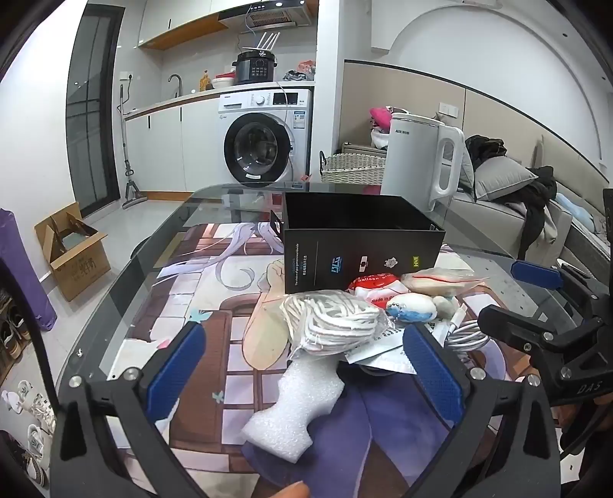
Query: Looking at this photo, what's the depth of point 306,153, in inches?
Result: Close to 54 in.
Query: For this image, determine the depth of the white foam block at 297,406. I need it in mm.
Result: 122 mm or so.
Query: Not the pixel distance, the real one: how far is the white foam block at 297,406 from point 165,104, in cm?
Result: Straight line: 213 cm.
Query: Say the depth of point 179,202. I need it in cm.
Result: I'd say 182 cm.
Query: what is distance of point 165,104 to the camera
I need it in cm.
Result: Estimated at 137 cm.
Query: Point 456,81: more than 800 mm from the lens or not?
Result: yes
